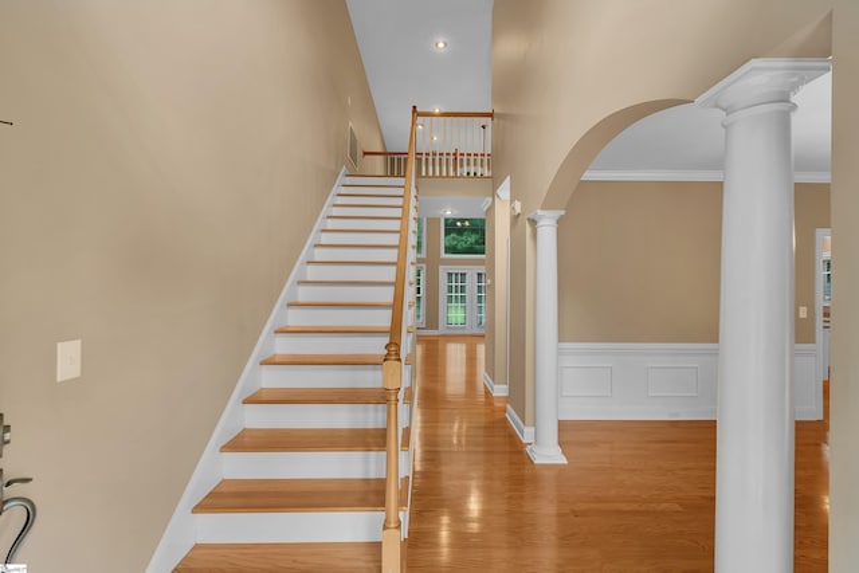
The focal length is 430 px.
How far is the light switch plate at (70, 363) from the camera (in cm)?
134.6
